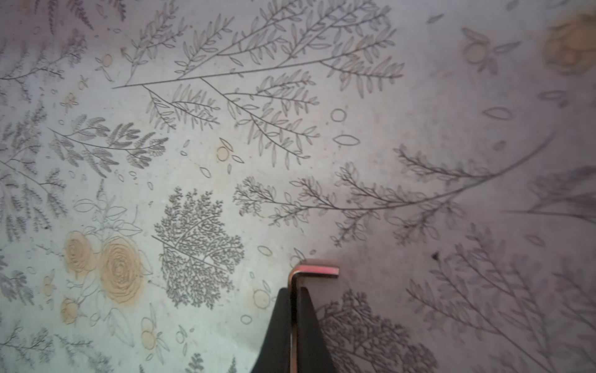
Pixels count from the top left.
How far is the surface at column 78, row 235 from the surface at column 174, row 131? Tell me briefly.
10.3 centimeters or so.
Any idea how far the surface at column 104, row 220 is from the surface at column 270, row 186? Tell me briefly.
Close to 12.0 centimeters.
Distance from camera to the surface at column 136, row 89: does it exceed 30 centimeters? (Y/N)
N
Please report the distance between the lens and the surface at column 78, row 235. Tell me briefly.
14.3 centimeters, roughly.
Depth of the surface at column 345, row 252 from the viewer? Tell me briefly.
Roughly 9.3 centimeters from the viewpoint.
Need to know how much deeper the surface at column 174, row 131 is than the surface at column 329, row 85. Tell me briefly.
I'd say 2.5 centimeters.
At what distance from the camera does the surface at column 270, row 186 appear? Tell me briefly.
Around 10.4 centimeters.
